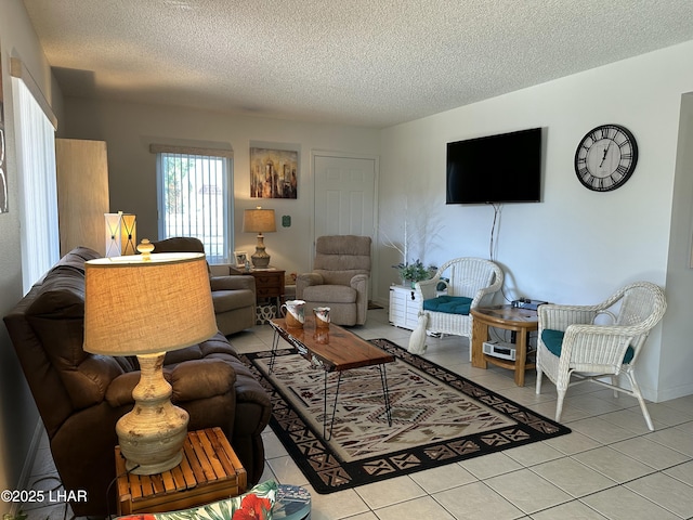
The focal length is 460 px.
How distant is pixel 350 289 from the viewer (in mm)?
5164

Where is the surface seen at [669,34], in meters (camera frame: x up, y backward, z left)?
(1.46, -2.96, -2.09)

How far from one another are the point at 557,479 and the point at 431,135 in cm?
416

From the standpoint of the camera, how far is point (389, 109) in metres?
5.32

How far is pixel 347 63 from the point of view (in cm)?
368

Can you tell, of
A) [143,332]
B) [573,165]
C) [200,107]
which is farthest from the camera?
[200,107]

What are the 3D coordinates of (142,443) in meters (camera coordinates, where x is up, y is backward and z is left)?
(-0.59, -1.48, 0.66)

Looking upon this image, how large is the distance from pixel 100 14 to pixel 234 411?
8.35ft

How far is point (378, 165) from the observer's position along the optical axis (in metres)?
6.64

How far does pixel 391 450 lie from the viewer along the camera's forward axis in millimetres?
2600

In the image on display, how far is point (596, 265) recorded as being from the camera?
12.2ft

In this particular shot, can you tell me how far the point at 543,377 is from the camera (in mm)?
3832

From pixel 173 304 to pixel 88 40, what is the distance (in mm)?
2845

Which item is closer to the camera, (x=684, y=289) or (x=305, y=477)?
(x=305, y=477)

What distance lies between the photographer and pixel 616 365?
294 centimetres

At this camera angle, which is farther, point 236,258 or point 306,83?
point 236,258

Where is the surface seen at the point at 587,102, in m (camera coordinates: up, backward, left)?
(1.30, -3.77, -1.98)

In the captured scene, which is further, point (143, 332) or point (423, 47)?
point (423, 47)

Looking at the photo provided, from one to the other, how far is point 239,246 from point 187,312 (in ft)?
14.7

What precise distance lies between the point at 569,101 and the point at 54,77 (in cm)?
458

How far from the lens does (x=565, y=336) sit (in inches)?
118

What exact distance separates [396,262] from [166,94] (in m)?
3.48

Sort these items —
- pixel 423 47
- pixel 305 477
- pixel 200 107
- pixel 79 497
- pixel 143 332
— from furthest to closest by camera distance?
pixel 200 107 → pixel 423 47 → pixel 305 477 → pixel 79 497 → pixel 143 332
